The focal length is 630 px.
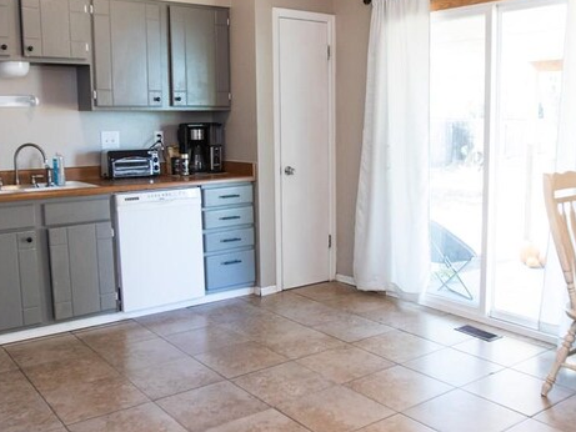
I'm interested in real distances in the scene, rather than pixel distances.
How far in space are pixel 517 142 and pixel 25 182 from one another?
3355mm

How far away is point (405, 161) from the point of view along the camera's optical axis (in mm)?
4502

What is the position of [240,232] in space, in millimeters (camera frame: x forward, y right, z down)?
(4898, -366, 130)

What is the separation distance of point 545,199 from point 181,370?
2.14m

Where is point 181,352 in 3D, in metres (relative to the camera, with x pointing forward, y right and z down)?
(3.81, -0.63, 0.82)

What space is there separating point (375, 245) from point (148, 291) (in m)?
1.72

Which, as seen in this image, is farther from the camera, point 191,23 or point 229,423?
point 191,23

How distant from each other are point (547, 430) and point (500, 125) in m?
2.01

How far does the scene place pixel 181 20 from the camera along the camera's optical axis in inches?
187

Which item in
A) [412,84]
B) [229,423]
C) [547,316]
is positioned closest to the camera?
[229,423]

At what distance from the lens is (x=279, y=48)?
4824mm

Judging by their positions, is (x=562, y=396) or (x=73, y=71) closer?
(x=562, y=396)

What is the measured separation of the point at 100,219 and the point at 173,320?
86 cm

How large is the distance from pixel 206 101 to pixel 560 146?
2674 mm

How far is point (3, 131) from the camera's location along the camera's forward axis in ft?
14.4

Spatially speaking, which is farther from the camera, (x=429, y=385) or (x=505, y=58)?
(x=505, y=58)

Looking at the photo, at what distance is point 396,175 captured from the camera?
4573 mm

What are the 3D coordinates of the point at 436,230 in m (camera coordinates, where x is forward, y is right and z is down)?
(4.55, 1.10, 0.11)

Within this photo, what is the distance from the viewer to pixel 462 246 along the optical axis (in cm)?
441

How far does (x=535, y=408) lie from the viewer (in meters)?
2.91

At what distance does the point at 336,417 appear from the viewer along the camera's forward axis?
2920 mm

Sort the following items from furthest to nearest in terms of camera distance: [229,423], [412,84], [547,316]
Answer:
[412,84] → [547,316] → [229,423]

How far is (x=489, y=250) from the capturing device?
4.12m
